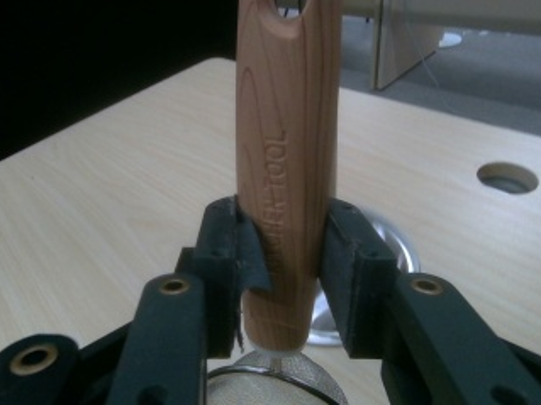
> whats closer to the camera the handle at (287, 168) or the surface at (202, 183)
The handle at (287, 168)
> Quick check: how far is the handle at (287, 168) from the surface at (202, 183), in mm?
333 mm
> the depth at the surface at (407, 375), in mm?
72 mm
